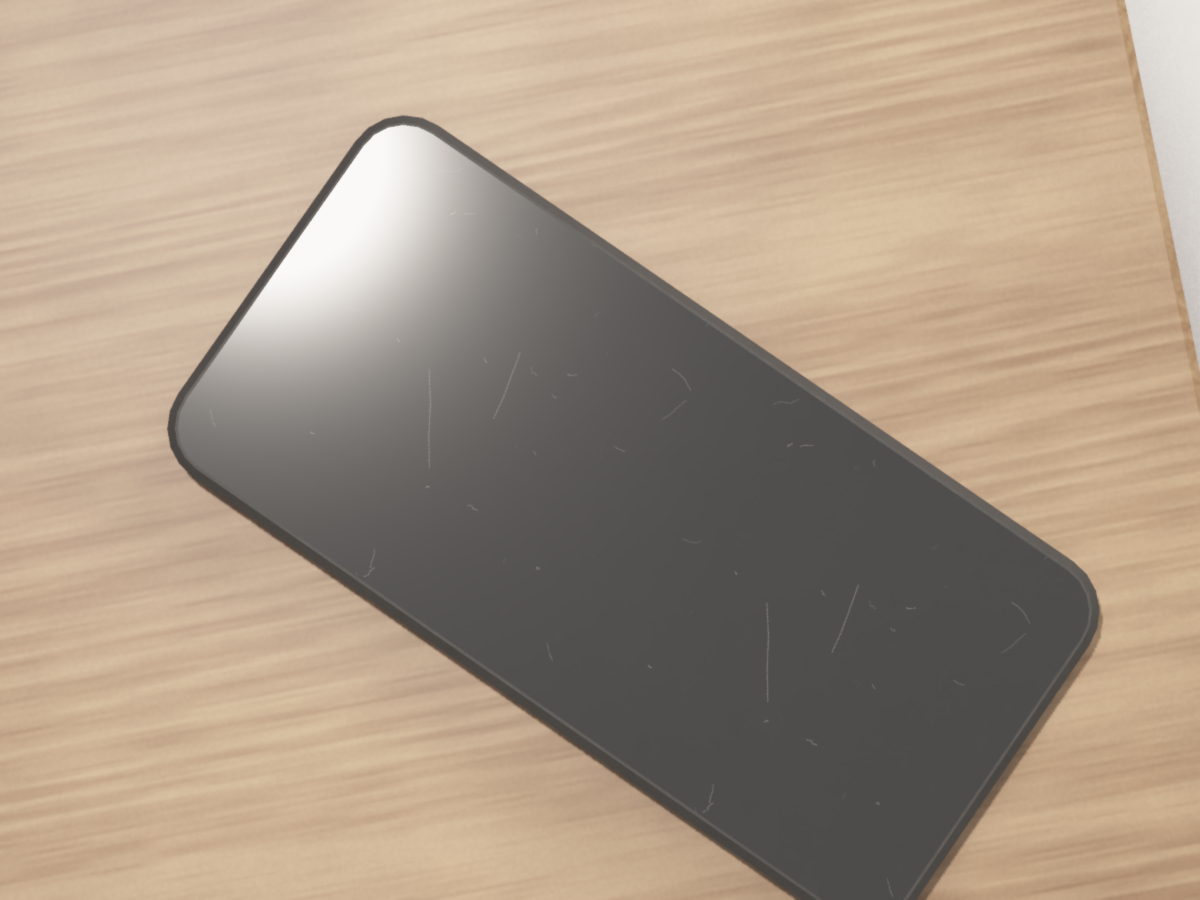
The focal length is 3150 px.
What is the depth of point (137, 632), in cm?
53.6
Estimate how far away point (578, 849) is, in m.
0.53
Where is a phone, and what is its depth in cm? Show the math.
Location: (633, 519)
Edges: (266, 268), (1001, 774)
Apparent span = √((1001 − 266)² + (774 − 268)²) = 892 px
Actual span ≈ 15.0 cm
Distance = focal length × actual span / apparent span = 3150 × 15.0 / 892 = 53.0 cm
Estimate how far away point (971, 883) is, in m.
0.53
